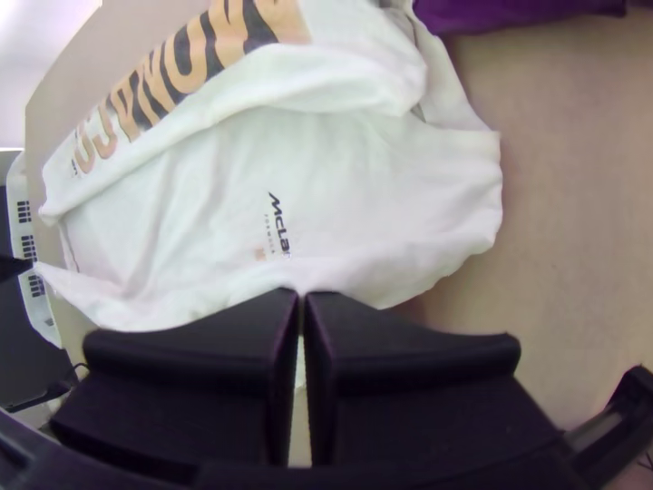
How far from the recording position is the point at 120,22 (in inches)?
10.84

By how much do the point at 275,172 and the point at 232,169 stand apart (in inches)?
1.60

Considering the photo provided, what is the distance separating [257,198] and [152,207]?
0.424 feet

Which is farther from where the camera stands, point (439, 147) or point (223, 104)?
point (223, 104)

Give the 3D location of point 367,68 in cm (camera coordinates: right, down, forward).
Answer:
(2.6, -10.3, 16.2)

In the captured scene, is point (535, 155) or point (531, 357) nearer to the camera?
point (535, 155)

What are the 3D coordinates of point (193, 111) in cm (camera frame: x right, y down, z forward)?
(-11.2, -11.2, 22.9)

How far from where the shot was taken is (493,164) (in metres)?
0.174

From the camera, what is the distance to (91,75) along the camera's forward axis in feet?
1.033

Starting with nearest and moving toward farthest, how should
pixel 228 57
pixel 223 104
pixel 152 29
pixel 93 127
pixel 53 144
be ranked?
1. pixel 228 57
2. pixel 223 104
3. pixel 152 29
4. pixel 93 127
5. pixel 53 144

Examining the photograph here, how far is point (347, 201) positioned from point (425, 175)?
0.198 ft

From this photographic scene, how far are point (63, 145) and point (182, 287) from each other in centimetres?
34.8

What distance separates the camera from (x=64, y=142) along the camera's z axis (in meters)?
0.350

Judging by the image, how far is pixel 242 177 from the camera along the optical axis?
0.248 m

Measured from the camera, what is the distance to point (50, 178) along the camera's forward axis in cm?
38.2

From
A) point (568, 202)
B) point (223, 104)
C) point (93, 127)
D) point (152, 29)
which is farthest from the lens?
point (93, 127)

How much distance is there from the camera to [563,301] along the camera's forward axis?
7.20 inches

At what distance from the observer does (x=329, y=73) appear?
169 mm

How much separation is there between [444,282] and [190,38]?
0.277m

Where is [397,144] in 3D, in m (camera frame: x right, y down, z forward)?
(0.049, -0.066, 0.198)

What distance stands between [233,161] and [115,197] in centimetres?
19.3

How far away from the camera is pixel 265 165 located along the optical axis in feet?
0.786

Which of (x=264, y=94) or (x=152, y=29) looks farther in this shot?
(x=152, y=29)
